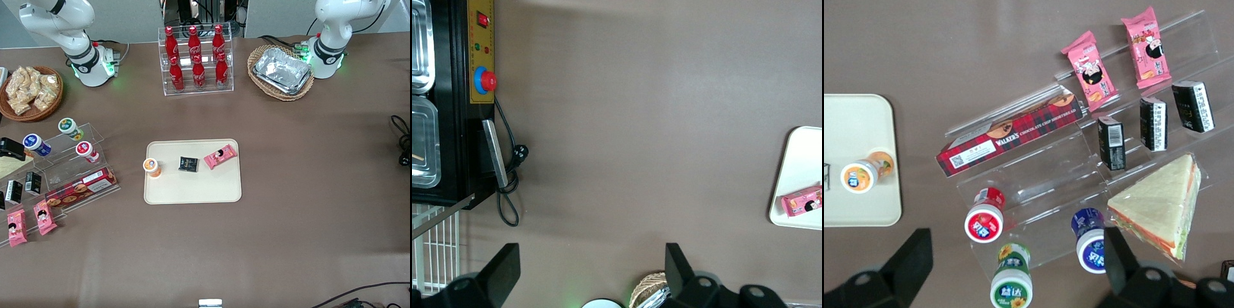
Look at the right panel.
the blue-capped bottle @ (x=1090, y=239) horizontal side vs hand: right
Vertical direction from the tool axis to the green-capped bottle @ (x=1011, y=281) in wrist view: down
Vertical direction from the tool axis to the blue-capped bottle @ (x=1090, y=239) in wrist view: down
